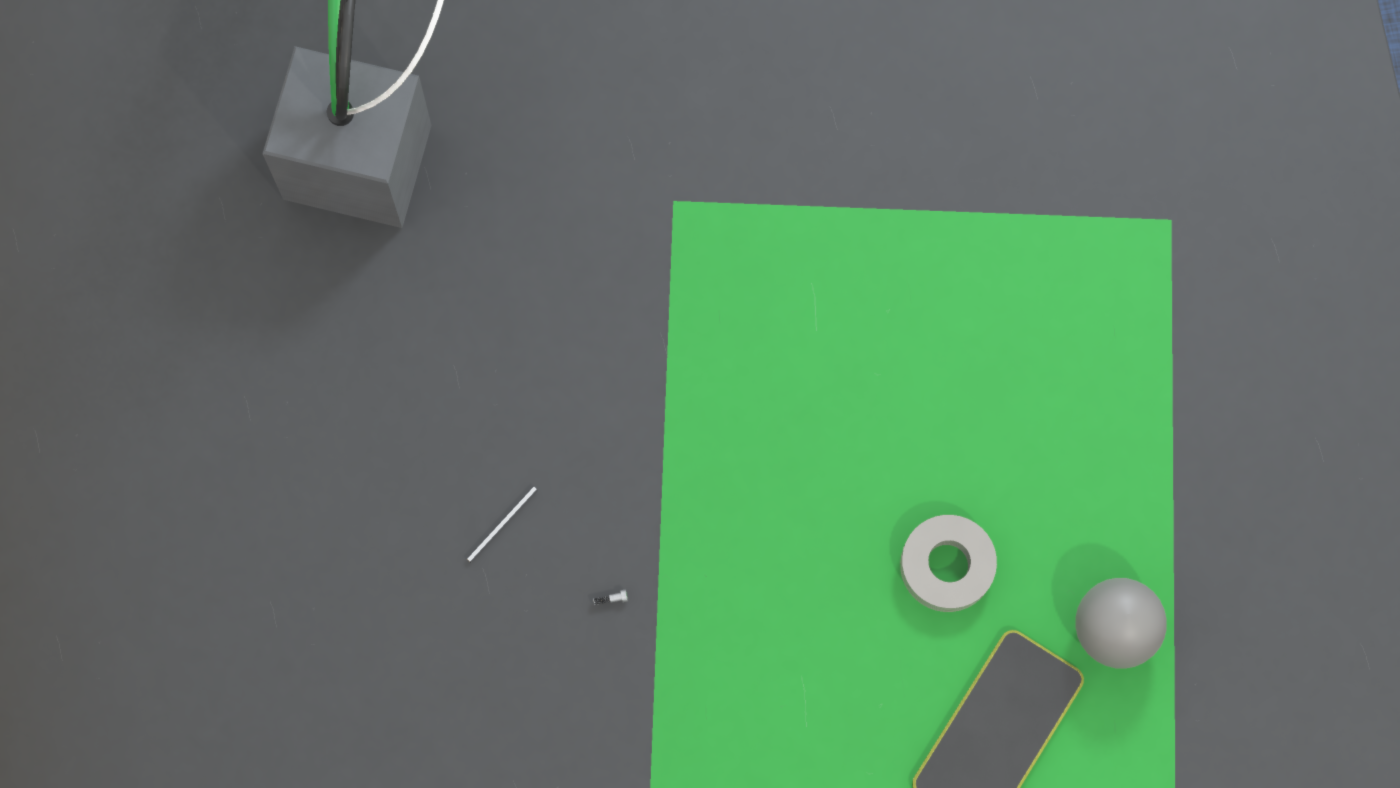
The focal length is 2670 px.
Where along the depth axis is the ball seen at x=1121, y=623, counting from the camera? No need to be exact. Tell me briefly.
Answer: The camera is separated from the ball seen at x=1121, y=623 by 1.9 metres.
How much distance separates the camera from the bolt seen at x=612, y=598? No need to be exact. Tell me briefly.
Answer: In this image, the depth of the bolt seen at x=612, y=598 is roughly 2.0 metres.
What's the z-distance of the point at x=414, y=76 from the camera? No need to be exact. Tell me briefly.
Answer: The point at x=414, y=76 appears at a camera distance of 2.0 metres.
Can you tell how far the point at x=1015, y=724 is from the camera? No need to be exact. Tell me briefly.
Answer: The depth of the point at x=1015, y=724 is 2.0 metres.
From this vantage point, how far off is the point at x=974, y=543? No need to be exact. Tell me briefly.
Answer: The point at x=974, y=543 sits 2.0 metres from the camera.
